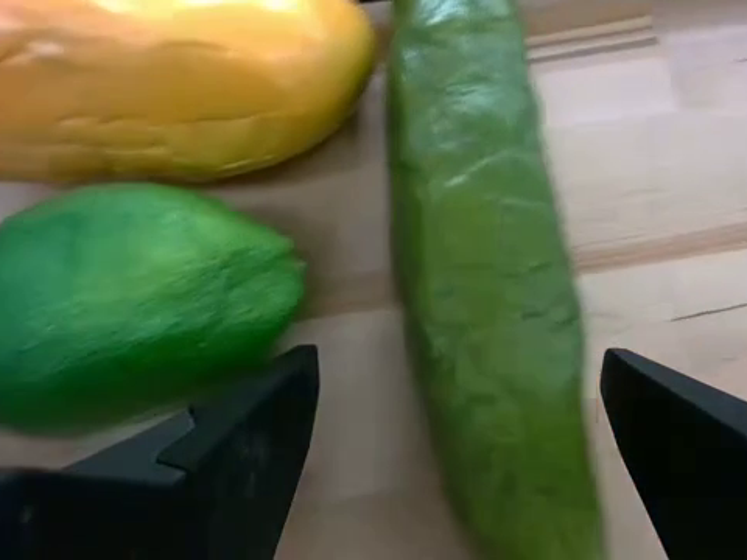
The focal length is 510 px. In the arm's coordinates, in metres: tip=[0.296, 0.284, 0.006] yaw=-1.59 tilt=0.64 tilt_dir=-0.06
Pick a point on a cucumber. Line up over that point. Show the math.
Cucumber: at (492, 280)
Spot straight below the gripper: (471, 371)
Offset right in the picture ≈ 0.003 m
Offset up in the picture ≈ 0.016 m
Picture right, in the arm's axes = (cos(yaw), sin(yaw)) = (cos(-1.59), sin(-1.59)) = (-0.019, -1.000)
Picture up, in the arm's axes = (-sin(yaw), cos(yaw)) = (1.000, -0.019)
Move = offset right × picture right + offset up × picture up = 0.003 × (-0.019, -1.000) + 0.016 × (1.000, -0.019) = (0.016, -0.003) m
Target = tip + move = (0.296, 0.284) + (0.016, -0.003) = (0.312, 0.281) m
Length of the move = √(0.016² + (-0.003)²) = 0.016 m
Lined up already (within 0.02 m)? 0.016 < 0.02, so yes
